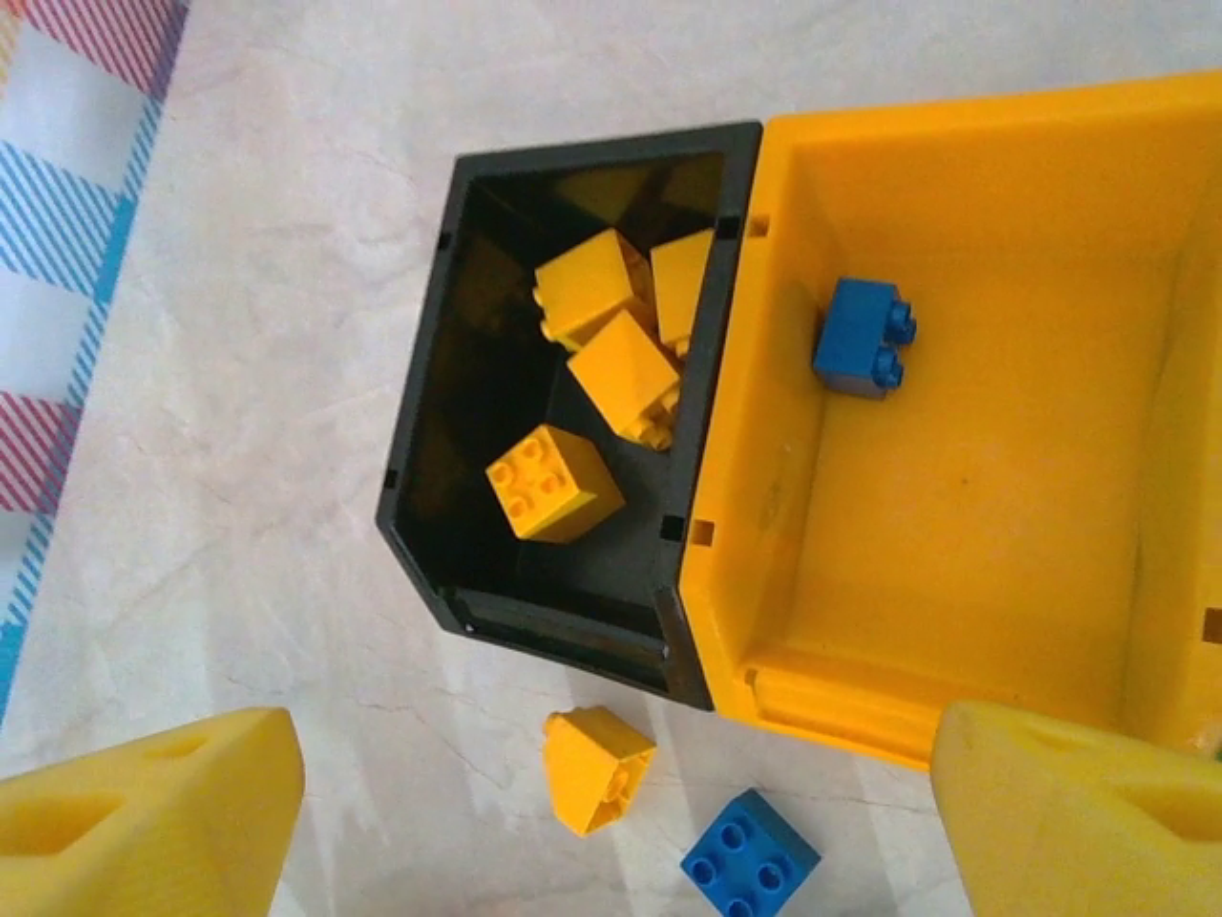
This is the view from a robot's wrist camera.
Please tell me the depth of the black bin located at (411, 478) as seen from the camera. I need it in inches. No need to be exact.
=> That's 11 inches.
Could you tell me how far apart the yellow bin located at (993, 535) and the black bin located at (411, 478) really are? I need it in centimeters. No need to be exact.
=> Somewhere around 20 centimeters.
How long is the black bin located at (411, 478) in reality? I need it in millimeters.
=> I make the black bin located at (411, 478) about 182 millimeters.
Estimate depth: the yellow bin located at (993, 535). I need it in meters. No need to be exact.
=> That's 0.24 meters.
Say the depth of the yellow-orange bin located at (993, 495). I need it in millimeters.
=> Around 240 millimeters.
